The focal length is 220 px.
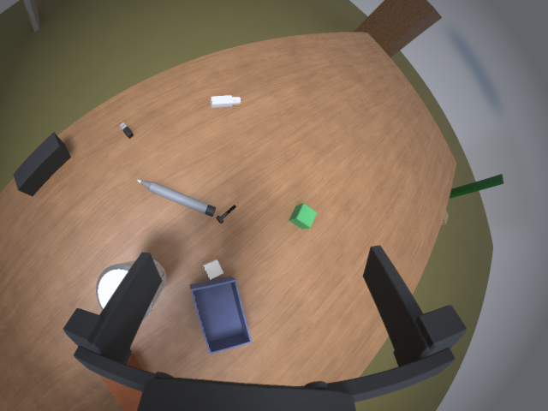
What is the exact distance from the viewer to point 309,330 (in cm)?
32.9

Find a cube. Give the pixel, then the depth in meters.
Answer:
(212,269), 0.272 meters

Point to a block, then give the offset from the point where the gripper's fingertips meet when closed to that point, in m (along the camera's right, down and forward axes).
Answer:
(41, 165), offset (-0.325, -0.088, 0.074)

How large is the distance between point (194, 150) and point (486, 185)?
1845mm

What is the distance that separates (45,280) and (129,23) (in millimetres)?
1985

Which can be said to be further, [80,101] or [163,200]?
[80,101]

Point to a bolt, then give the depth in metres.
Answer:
(225,214), 0.307 metres

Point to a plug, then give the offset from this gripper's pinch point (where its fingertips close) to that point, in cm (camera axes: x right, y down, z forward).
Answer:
[127, 130], offset (-21.8, -14.6, 16.4)

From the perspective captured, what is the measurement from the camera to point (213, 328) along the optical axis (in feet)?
0.89

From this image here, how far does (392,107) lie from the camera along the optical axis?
0.58 metres

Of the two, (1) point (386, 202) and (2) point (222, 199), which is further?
(1) point (386, 202)

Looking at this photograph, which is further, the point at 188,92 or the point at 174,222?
the point at 188,92

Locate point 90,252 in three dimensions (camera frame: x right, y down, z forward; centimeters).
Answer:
(-26.1, 6.6, 22.4)

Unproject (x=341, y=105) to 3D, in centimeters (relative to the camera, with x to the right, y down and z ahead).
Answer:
(16.3, -24.2, 46.9)

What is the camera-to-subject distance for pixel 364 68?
57.2cm

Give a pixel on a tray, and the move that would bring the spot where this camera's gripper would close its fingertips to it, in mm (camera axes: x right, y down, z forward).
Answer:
[221, 313], offset (-68, 126, 178)

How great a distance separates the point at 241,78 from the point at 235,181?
0.22 m

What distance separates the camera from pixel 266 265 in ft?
1.06

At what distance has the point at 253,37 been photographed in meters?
1.44

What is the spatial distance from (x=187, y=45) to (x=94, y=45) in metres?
0.77

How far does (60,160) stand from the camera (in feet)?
0.69

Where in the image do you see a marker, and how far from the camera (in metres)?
(179, 198), 0.279 metres

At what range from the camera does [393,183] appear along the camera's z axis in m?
0.49
